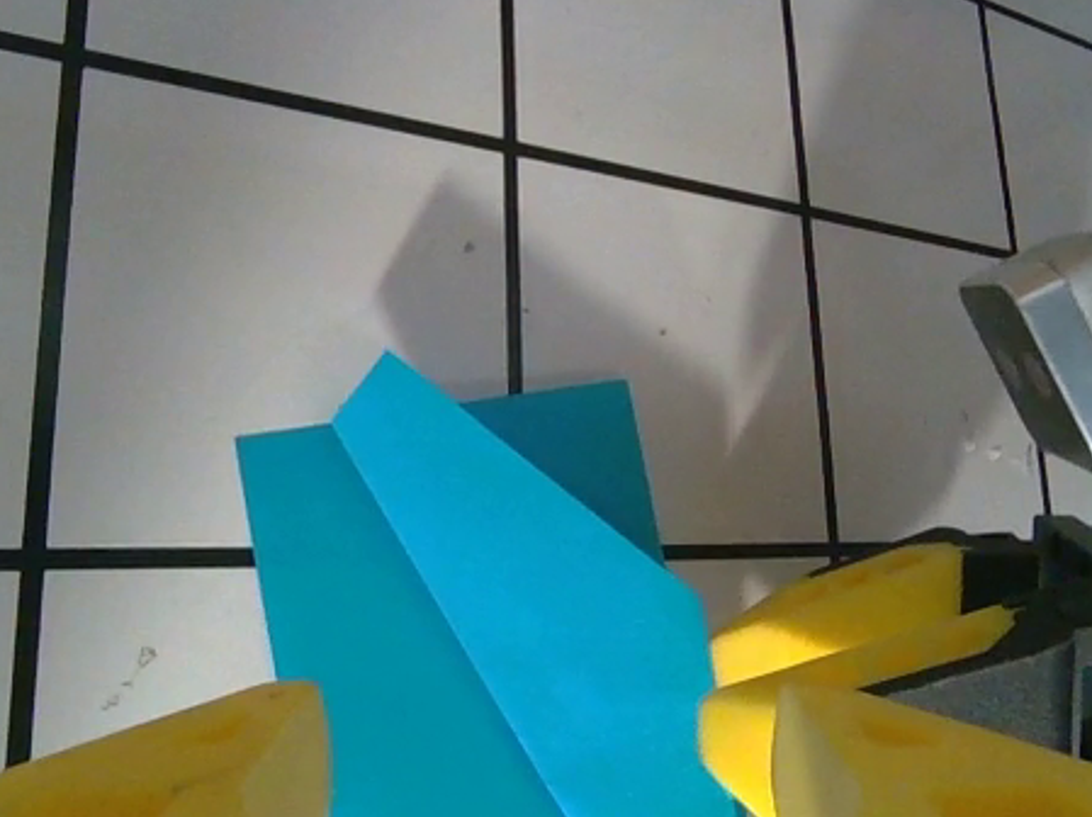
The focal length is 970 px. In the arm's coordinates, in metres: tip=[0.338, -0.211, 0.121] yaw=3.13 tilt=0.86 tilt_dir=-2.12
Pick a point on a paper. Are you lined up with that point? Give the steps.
Paper: pixel (480, 606)
Spot straight below the gripper: (250, 676)
Offset right in the image ≈ 0.045 m
Offset up in the image ≈ 0.014 m
Image right, in the arm's axes = (cos(yaw), sin(yaw)) = (cos(3.13), sin(3.13)) = (-1.000, 0.012)
Image up, in the arm's axes = (-sin(yaw), cos(yaw)) = (-0.012, -1.000)
Move = offset right × image right + offset up × image up = 0.045 × (-1.000, 0.012) + 0.014 × (-0.012, -1.000) = (-0.045, -0.013) m
New position = tip + move = (0.338, -0.211) + (-0.045, -0.013) = (0.293, -0.224) m
Distance to move = √((-0.045)² + (-0.013)²) = 0.047 m
Lined up (within 0.02 m)? 0.047 ≥ 0.02, so no
